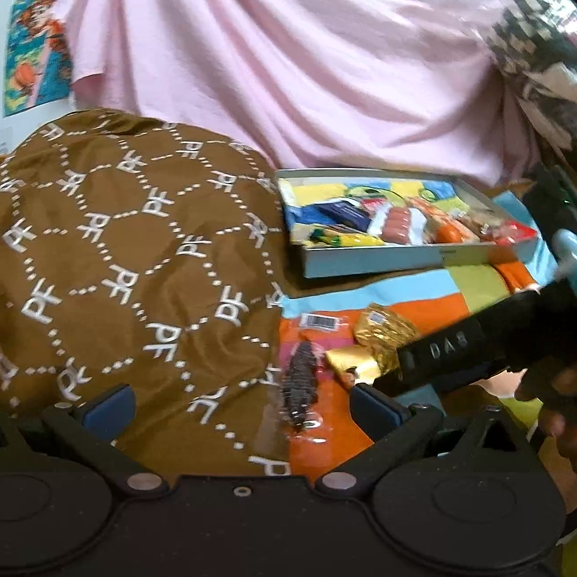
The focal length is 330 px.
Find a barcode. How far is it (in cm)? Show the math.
Position in the image: (309, 321)
Opposite edges: (300, 320), (338, 324)
Size in pixels = sqrt((338 - 300)^2 + (324 - 320)^2) = 38 px
Actual size: about 3.4 cm
Depth = focal length * actual size / size in pixels = 330 * 3.4 / 38 = 29.5 cm
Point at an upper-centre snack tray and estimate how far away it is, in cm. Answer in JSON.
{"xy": [350, 189], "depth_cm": 50.3}
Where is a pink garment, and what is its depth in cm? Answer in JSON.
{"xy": [314, 83], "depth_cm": 47.7}
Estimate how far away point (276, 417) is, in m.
0.212
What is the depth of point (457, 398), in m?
0.228
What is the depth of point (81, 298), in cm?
24.5
